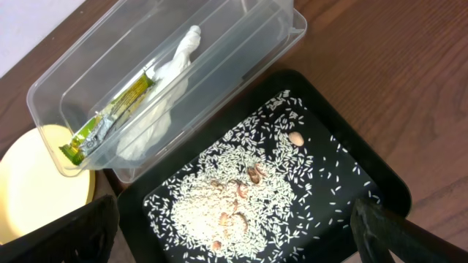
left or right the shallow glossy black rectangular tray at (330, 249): right
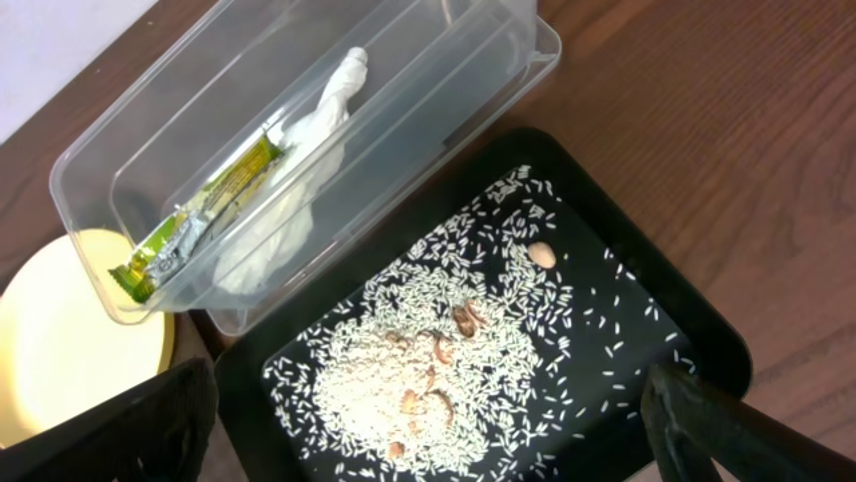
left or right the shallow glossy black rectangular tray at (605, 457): right
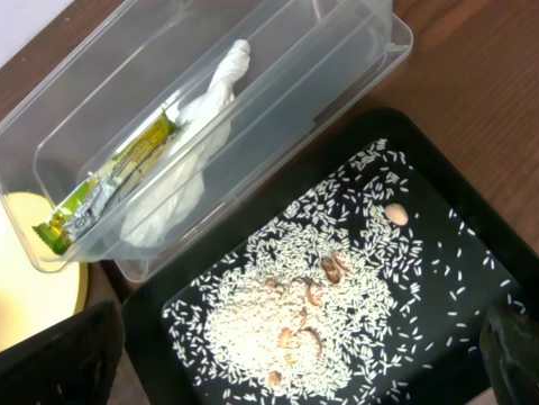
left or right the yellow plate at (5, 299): left
